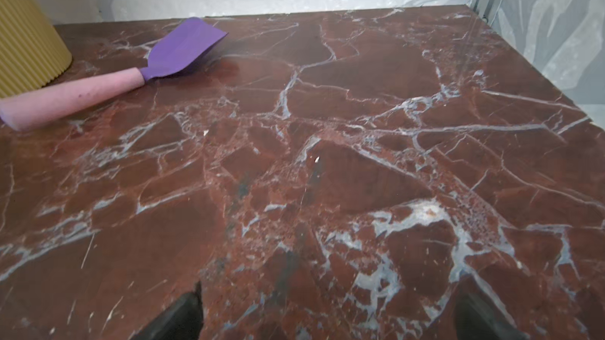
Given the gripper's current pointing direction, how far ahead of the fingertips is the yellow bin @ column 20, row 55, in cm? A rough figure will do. 20 centimeters.
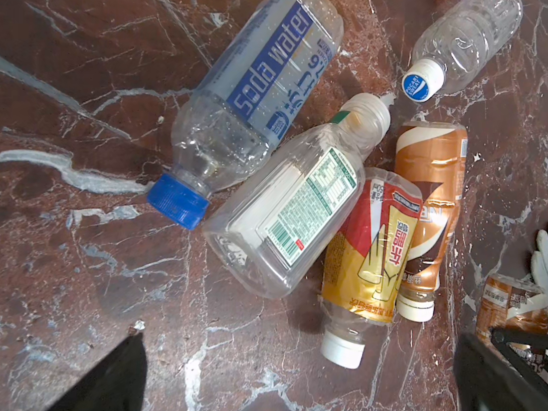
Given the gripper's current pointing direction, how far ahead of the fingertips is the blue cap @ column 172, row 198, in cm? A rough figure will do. 10 centimeters.
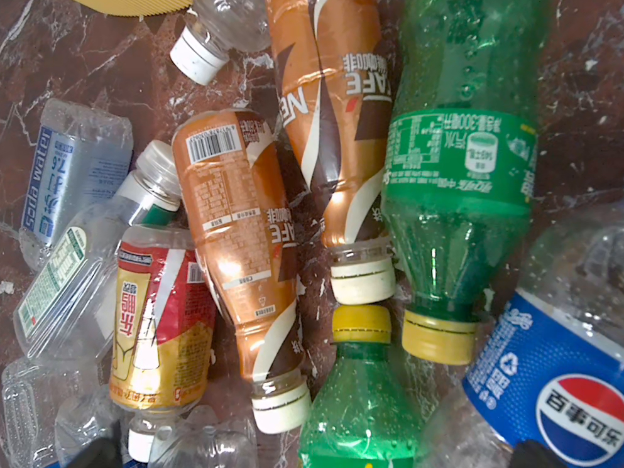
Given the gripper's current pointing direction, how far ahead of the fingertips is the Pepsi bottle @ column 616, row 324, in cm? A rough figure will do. 4 centimeters.
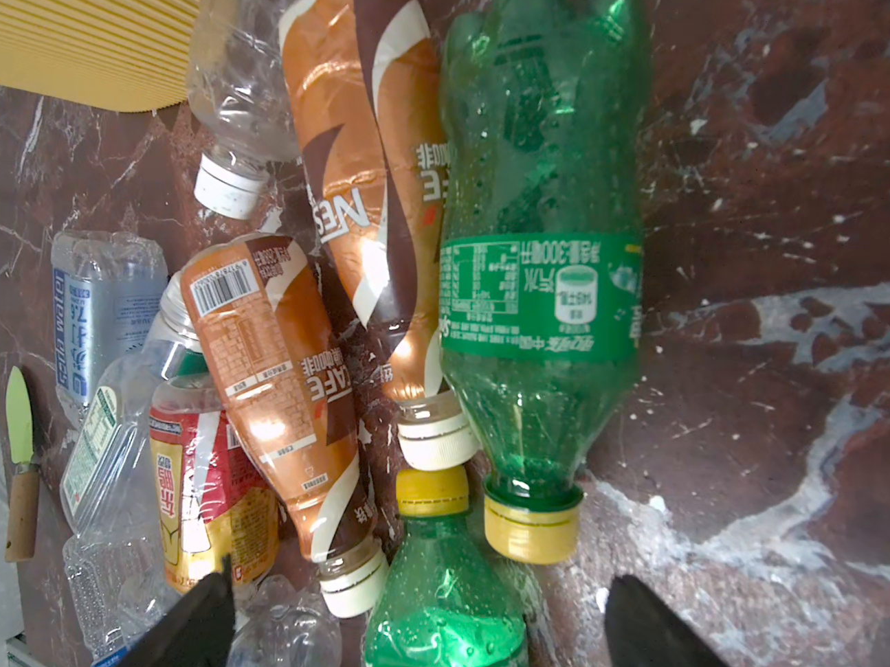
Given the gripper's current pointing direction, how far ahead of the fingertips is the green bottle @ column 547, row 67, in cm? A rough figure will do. 8 centimeters.
